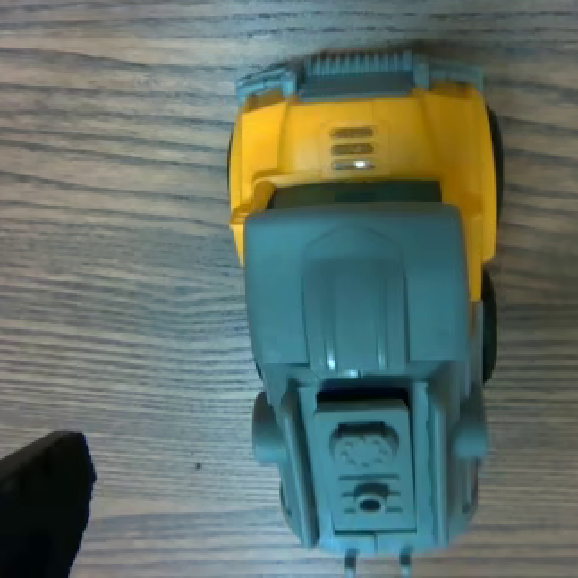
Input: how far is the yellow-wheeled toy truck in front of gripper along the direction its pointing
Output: approximately 0.038 metres
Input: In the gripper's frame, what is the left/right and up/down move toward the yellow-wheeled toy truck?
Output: 0.001 metres right and 0.042 metres up
